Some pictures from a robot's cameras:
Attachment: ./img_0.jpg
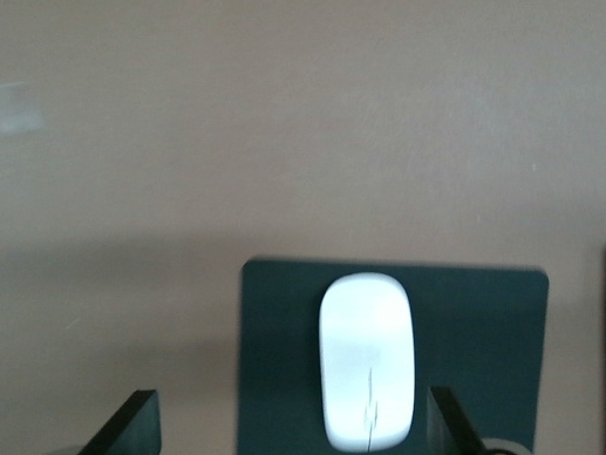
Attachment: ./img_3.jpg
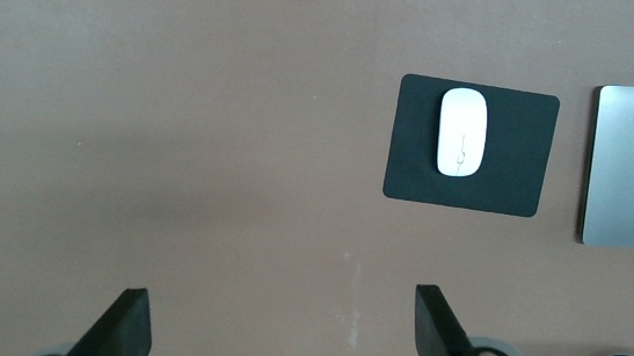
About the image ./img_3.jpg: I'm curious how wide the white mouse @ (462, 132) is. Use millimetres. Around 59 millimetres.
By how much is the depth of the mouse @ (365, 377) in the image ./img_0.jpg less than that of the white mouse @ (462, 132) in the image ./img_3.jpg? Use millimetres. 271 millimetres.
